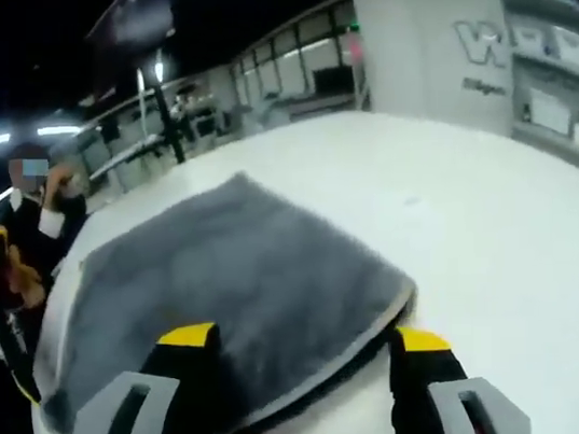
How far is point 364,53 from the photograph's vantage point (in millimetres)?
2000

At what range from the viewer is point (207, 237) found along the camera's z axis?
0.830 ft

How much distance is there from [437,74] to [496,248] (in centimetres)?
242.6

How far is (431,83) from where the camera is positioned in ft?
5.603

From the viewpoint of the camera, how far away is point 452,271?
15.2cm

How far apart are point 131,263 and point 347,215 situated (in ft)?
0.905

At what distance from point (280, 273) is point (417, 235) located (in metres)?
0.137

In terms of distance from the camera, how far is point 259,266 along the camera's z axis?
0.642 feet

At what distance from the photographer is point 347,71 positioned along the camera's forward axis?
267.7 centimetres

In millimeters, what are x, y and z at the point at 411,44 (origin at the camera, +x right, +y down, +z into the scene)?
(1208, -1791, 1595)

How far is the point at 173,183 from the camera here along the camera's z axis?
546mm

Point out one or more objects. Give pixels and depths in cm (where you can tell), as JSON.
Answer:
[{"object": "grey plush towel", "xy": [231, 280], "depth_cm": 18.8}, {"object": "white table", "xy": [500, 269]}]

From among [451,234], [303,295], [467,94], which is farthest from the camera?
[467,94]

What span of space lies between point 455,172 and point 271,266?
320mm

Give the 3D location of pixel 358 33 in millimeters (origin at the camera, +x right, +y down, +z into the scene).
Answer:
(746, -2098, 1897)

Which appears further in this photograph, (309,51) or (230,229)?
(309,51)

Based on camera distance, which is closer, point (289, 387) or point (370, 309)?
point (289, 387)

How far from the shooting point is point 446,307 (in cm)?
12.7
